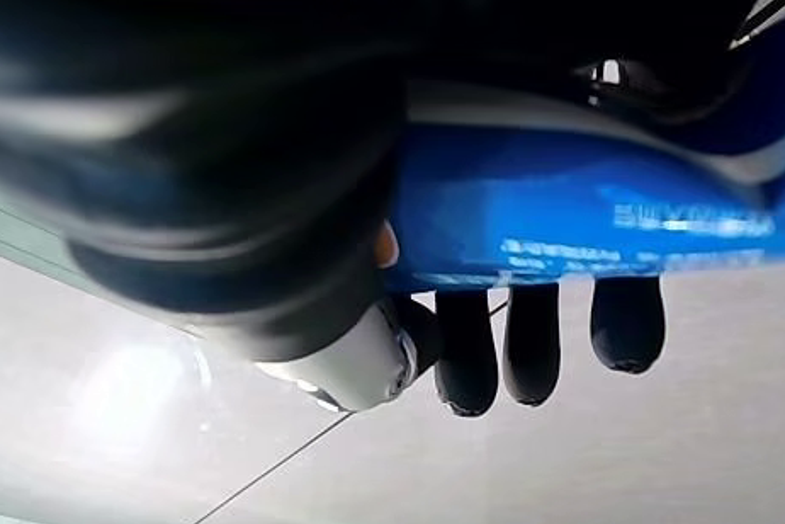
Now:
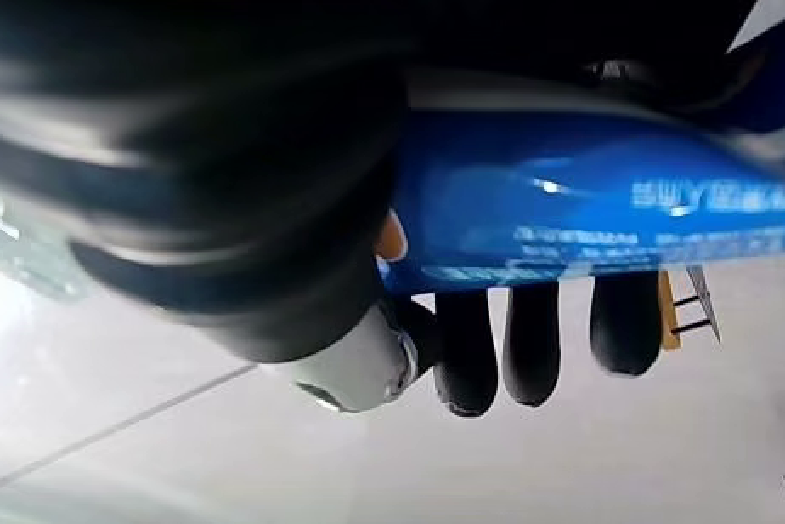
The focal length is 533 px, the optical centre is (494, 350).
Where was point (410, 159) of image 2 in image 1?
on the gripper
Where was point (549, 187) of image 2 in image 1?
moved
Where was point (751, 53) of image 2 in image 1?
on the gripper
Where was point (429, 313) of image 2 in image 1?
on the gripper
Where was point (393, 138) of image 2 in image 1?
on the gripper
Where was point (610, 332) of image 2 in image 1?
on the gripper
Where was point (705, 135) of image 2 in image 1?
on the gripper
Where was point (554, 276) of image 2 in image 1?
on the gripper
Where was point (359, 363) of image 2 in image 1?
on the gripper
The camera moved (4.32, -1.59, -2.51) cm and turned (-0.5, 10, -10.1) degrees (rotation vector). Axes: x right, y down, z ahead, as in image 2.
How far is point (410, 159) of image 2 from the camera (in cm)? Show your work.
In image 1: it moves with the camera, so can't triangulate
Estimated depth ≈ 7.2 cm
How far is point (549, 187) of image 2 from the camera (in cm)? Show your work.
In image 1: it moved, so can't triangulate
Estimated depth ≈ 7.0 cm
